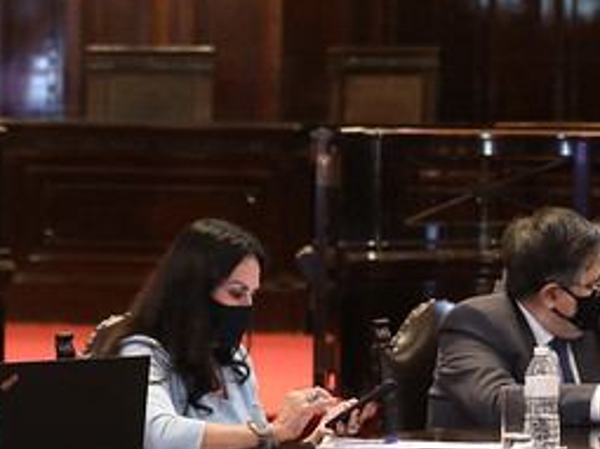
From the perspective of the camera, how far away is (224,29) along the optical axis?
14465 millimetres

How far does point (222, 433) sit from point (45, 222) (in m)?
8.40

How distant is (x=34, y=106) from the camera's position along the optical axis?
14480 millimetres

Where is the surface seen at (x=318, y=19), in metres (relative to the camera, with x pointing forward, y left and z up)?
(14.35, -0.12, 1.33)

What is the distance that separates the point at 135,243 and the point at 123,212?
0.19 metres

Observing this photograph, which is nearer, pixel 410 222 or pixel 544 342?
pixel 544 342

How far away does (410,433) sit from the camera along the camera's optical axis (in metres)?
4.60

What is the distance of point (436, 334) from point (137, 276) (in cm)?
740

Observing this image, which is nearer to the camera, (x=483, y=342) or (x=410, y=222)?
(x=483, y=342)

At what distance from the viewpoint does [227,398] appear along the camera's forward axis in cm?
453

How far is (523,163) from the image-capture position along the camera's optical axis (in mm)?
9145

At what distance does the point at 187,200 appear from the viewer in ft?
40.8

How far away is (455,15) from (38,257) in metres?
3.44

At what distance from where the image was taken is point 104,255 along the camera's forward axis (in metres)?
12.5

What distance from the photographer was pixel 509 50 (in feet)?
47.1

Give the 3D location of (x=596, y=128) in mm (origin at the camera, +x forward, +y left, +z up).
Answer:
(10230, -1386, 453)

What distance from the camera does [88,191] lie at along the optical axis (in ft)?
41.2

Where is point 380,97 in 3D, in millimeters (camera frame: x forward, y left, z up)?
(12988, -473, 750)

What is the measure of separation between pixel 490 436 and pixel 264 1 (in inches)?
397

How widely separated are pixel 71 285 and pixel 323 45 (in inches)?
109
